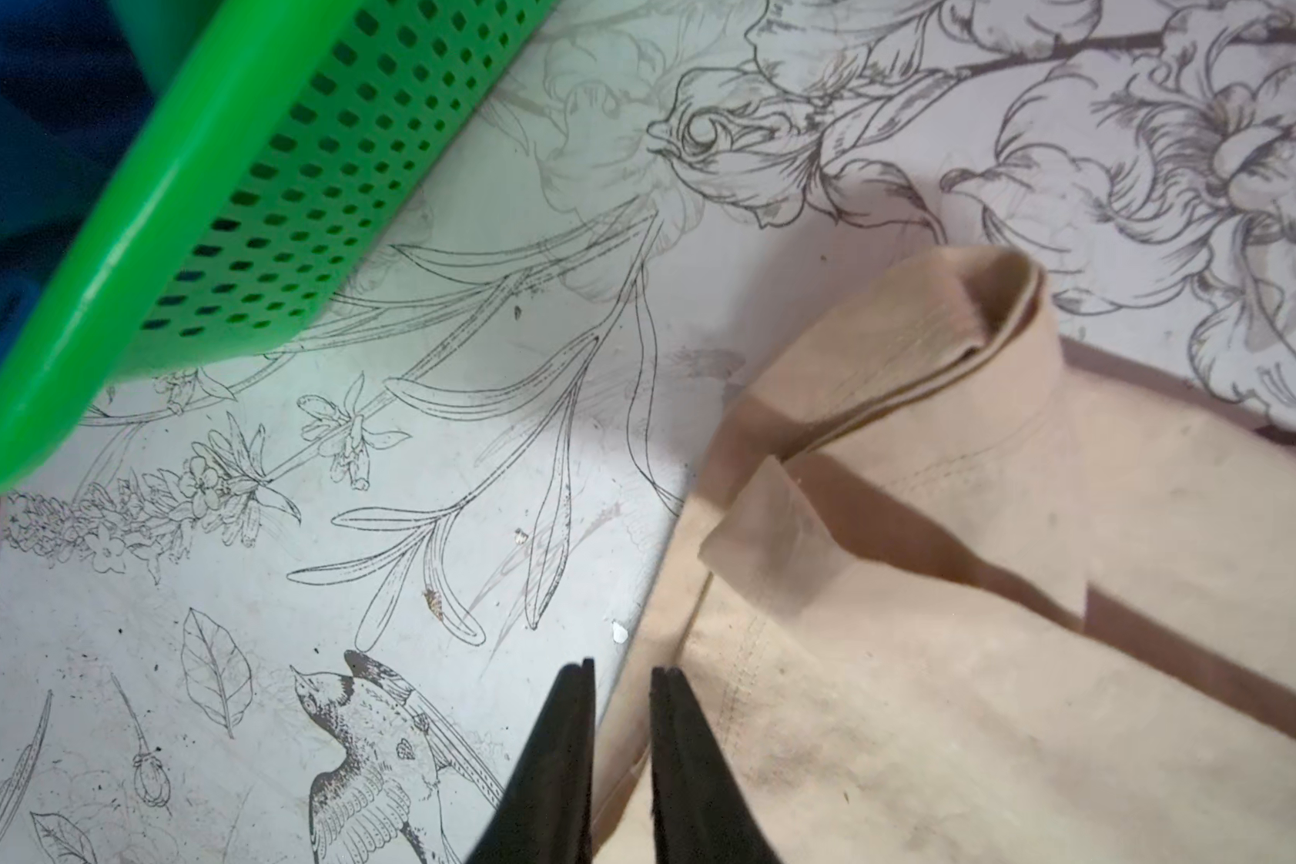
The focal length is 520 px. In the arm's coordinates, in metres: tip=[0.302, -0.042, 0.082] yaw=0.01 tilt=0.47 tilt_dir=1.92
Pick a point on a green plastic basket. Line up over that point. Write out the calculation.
Green plastic basket: pixel (336, 91)
Where the gripper would land: (663, 565)
Error right in the picture ≈ -0.064 m
Error up in the picture ≈ 0.113 m
Picture right, in the arm's axes = (cos(yaw), sin(yaw)) = (cos(0.01), sin(0.01)) = (1.000, 0.010)
Picture up, in the arm's axes = (-sin(yaw), cos(yaw)) = (-0.010, 1.000)
Move = error right × picture right + error up × picture up = -0.064 × (1.000, 0.010) + 0.113 × (-0.010, 1.000) = (-0.065, 0.112) m
New position = tip + move = (0.302, -0.042) + (-0.065, 0.112) = (0.237, 0.070) m
Distance to move = √((-0.065)² + 0.112²) = 0.129 m
Lined up before moving (within 0.02 m)? 0.129 ≥ 0.02, so no
